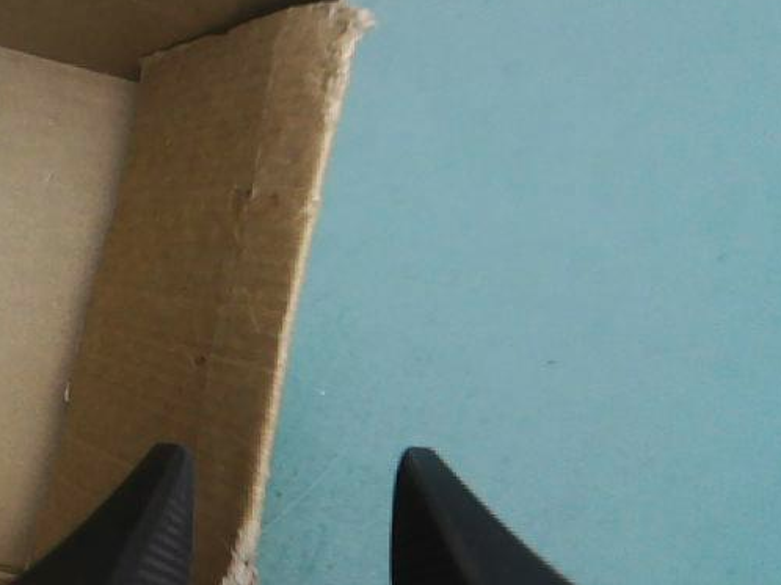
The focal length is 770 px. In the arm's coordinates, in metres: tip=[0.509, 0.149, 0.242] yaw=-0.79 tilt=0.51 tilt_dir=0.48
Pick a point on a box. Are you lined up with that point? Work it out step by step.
Box: at (55, 162)
Spot straight below the gripper: (250, 468)
Gap right in the picture: about -0.059 m
Gap up in the picture: about 0.097 m
Picture right, in the arm's axes = (cos(yaw), sin(yaw)) = (cos(-0.79), sin(-0.79)) = (0.704, -0.710)
Picture up, in the arm's axes = (-sin(yaw), cos(yaw)) = (0.710, 0.704)
Move = gap right * picture right + gap up * picture up = -0.059 * (0.704, -0.710) + 0.097 * (0.710, 0.704) = (0.027, 0.110) m
Target = tip + move = (0.509, 0.149) + (0.027, 0.110) = (0.536, 0.259) m
Distance to move = sqrt(0.027^2 + 0.110^2) = 0.113 m
Lined up (within 0.02 m)? 0.113 >= 0.02, so no
